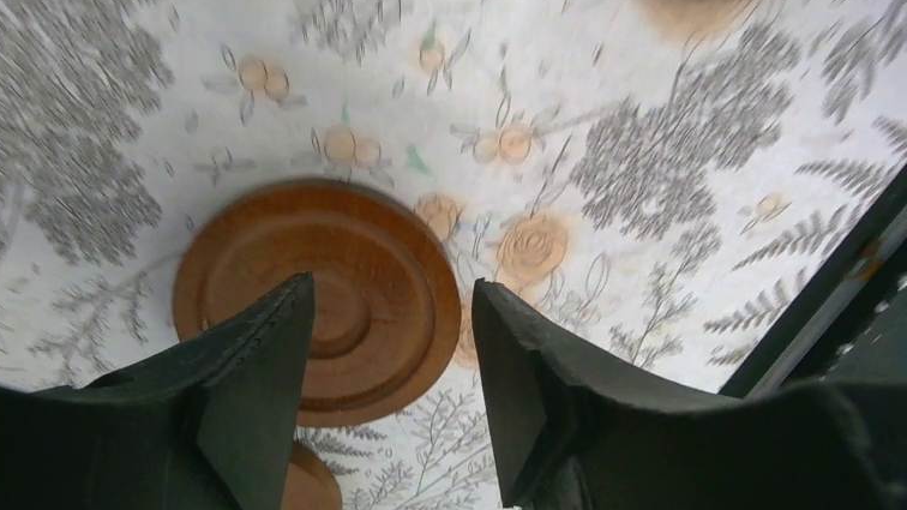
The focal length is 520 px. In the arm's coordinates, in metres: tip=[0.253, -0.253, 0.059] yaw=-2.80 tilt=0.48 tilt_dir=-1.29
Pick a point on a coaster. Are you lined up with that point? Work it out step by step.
Coaster: pixel (370, 271)
Spot straight below the gripper: (391, 238)
Gap right in the picture ≈ -0.009 m
Gap up in the picture ≈ -0.015 m
Picture right, in the arm's axes = (cos(yaw), sin(yaw)) = (cos(-2.80), sin(-2.80)) = (-0.942, -0.335)
Picture up, in the arm's axes = (-sin(yaw), cos(yaw)) = (0.335, -0.942)
Move = gap right · picture right + gap up · picture up = -0.009 · (-0.942, -0.335) + (-0.015) · (0.335, -0.942) = (0.003, 0.017) m
New position = tip + move = (0.253, -0.253) + (0.003, 0.017) = (0.256, -0.236) m
Length of the move = √(0.003² + 0.017²) = 0.017 m
Lined up (within 0.02 m)? 0.017 < 0.02, so yes
